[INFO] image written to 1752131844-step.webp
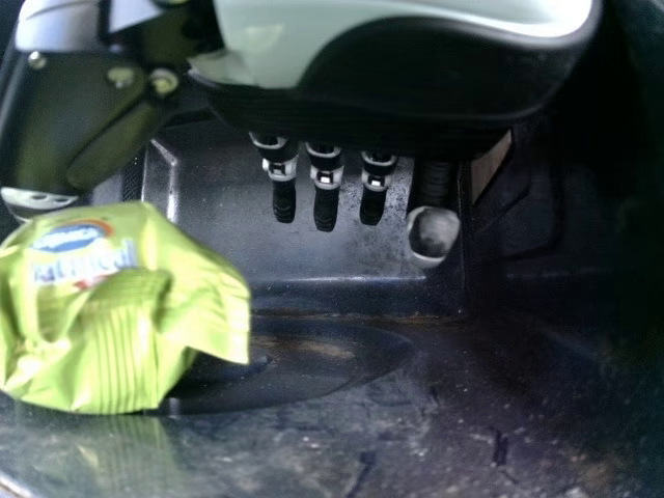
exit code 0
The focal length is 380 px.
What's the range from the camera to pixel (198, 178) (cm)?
29.7
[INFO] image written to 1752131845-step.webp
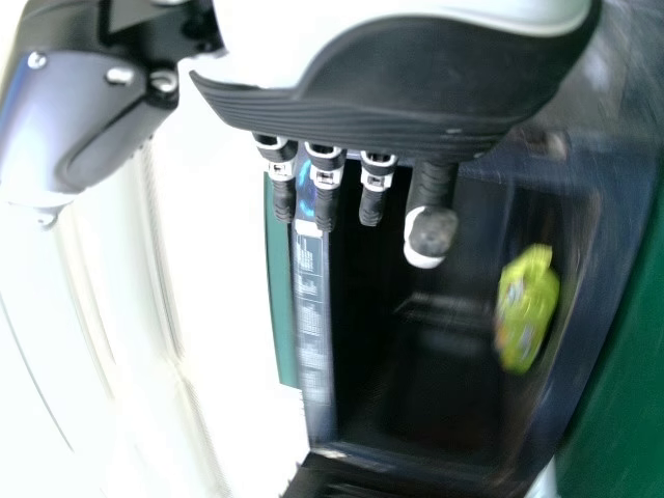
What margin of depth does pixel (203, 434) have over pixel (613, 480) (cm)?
72.0
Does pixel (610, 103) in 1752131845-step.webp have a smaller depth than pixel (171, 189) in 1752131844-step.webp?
Yep.
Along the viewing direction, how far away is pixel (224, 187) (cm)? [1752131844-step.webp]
29.6
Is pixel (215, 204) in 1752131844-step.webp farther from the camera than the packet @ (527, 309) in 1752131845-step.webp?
Yep.
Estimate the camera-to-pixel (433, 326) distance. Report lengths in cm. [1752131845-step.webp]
48.6
